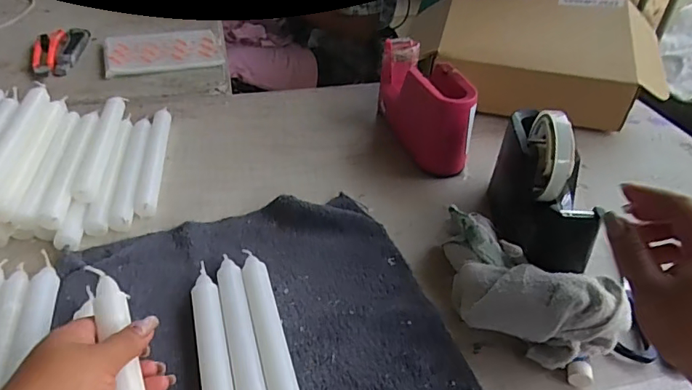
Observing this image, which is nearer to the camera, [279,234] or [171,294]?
[171,294]

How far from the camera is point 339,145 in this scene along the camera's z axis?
2.124ft

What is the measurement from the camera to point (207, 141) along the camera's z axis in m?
0.639

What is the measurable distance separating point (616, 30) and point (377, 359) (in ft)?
1.925

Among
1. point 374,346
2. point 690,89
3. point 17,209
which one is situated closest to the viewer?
point 374,346

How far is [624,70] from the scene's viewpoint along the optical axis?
647 mm

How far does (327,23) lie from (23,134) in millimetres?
825

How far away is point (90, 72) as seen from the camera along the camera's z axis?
0.760 metres

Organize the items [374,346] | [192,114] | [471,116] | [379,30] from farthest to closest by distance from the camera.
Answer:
[379,30], [192,114], [471,116], [374,346]

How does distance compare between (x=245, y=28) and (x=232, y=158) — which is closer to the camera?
(x=232, y=158)

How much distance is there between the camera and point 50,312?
41.5 cm

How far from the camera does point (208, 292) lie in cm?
42.6

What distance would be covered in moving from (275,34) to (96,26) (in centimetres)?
45.8

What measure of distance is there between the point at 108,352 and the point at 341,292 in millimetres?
205

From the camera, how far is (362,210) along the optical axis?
21.49 inches

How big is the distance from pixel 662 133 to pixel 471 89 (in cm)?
32.5

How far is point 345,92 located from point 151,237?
390 millimetres

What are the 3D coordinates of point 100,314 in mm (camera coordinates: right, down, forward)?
(-170, 83, 343)

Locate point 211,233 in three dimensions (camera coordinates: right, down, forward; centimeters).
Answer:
(-13.7, 3.9, 50.2)

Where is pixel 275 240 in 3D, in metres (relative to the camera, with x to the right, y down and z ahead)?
(-0.072, 0.046, 0.501)

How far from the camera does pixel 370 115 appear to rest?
2.328ft

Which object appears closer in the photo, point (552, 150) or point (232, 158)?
point (552, 150)

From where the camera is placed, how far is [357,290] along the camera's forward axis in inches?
17.71
